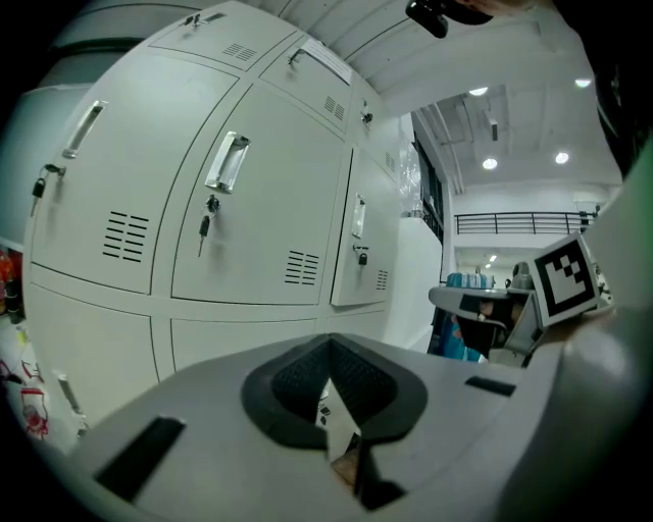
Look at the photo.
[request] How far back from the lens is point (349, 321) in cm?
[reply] Its depth is about 38.7 cm.
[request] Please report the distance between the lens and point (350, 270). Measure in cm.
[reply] Estimated at 35.6 cm.
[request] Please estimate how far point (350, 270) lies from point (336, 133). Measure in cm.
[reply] It comes to 36.0 cm.
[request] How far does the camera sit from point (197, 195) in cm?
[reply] 17.3 cm.
